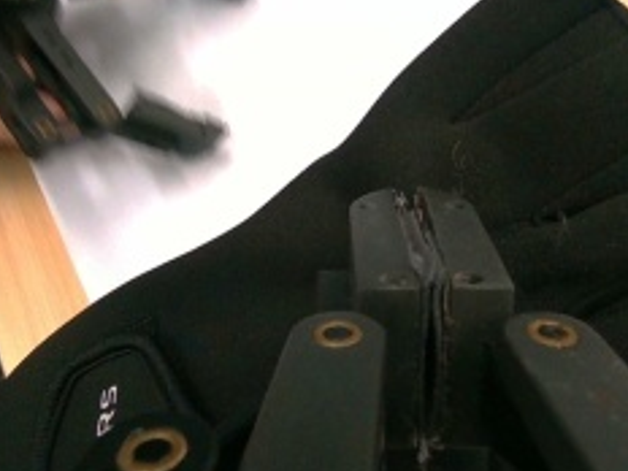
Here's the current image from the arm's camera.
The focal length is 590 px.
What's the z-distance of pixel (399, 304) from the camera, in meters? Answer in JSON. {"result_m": 0.077}
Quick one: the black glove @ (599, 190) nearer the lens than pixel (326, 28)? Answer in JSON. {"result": true}
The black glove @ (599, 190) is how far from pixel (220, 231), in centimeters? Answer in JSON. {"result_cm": 13.9}
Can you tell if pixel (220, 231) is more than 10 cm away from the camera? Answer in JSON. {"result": true}
